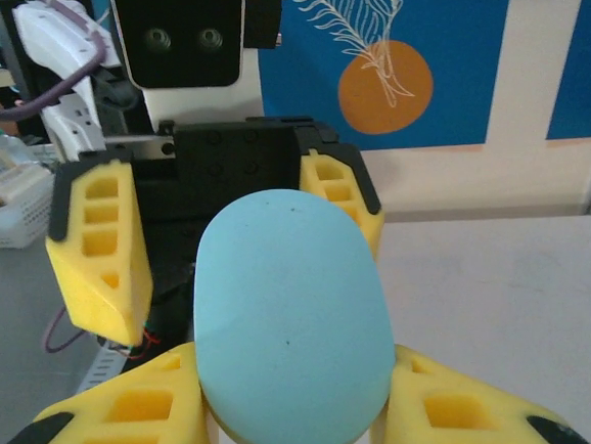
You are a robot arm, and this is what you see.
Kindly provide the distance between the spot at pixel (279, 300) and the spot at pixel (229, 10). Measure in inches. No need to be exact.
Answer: 4in
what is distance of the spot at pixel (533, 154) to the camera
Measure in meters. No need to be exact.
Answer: 0.75m
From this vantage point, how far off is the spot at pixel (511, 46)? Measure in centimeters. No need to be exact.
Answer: 66cm
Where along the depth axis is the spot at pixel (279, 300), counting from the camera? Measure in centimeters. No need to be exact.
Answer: 8cm
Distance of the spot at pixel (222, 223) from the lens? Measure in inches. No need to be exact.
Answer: 4in
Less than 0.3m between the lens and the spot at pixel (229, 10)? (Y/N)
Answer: Y
